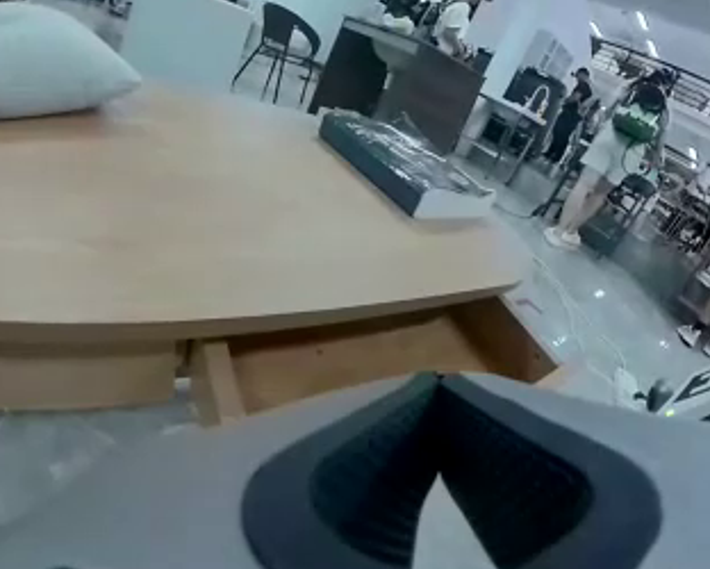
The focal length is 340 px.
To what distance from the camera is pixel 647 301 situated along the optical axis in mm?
1943

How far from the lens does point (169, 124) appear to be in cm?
35.8

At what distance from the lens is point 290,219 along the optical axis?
0.30m

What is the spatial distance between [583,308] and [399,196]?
1531mm

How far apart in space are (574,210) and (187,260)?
2.77 m

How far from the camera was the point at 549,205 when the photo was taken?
2.60m

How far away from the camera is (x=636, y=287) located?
208.8 cm

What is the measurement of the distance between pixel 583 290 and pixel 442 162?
1636mm

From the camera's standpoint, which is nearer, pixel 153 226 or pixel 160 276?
pixel 160 276

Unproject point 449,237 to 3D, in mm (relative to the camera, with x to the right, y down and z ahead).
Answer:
(110, -53, 393)

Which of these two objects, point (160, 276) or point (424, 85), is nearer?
point (160, 276)

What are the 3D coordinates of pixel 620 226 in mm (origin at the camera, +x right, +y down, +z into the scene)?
(2296, -424, 2411)

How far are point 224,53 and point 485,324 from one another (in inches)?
93.95

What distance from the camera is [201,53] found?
187.2 centimetres

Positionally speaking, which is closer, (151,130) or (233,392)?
(233,392)

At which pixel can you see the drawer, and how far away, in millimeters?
(353,358), 346 millimeters

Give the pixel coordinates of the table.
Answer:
(55,224)

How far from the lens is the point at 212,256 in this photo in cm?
23.1

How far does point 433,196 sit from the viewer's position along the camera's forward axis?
1.307 ft
